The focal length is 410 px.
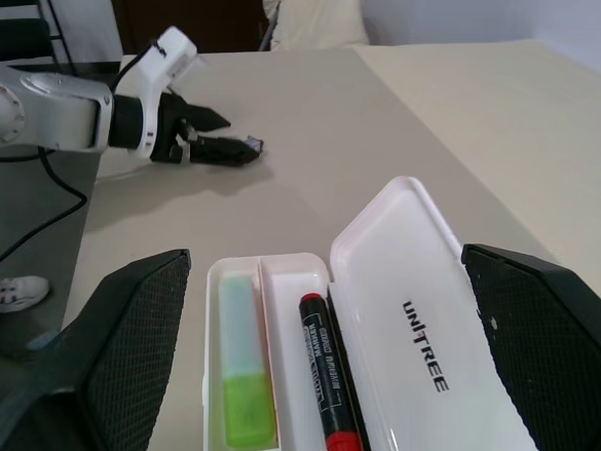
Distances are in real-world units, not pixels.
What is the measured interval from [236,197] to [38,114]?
0.571 ft

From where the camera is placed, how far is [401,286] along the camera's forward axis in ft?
0.80

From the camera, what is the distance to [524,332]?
0.07 metres

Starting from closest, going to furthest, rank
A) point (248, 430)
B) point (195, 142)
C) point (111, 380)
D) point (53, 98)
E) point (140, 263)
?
point (111, 380) → point (140, 263) → point (248, 430) → point (53, 98) → point (195, 142)

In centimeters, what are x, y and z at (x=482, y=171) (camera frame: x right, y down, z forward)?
(19.9, -6.0, 44.3)

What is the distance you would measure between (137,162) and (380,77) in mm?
399

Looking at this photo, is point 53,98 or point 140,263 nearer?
point 140,263

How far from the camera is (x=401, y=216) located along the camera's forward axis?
259mm

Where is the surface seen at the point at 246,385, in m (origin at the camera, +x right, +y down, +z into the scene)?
(-0.031, 0.093, 0.233)

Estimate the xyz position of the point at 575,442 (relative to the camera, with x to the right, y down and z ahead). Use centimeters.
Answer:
(4.3, 3.4, 6.3)

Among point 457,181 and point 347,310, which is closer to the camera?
point 347,310

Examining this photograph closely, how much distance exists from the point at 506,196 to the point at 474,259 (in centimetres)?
36.0

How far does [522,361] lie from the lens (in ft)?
0.25

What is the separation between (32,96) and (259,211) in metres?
0.20

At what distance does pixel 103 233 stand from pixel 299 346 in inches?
7.90

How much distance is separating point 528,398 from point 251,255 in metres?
0.27

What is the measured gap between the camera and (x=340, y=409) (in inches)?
8.75

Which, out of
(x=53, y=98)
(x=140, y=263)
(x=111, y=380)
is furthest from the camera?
(x=53, y=98)

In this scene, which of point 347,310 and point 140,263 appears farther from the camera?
point 347,310

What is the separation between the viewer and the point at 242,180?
411 mm

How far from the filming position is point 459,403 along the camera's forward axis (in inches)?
7.43

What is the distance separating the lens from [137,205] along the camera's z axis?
0.38 meters

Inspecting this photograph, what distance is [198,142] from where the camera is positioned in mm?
397
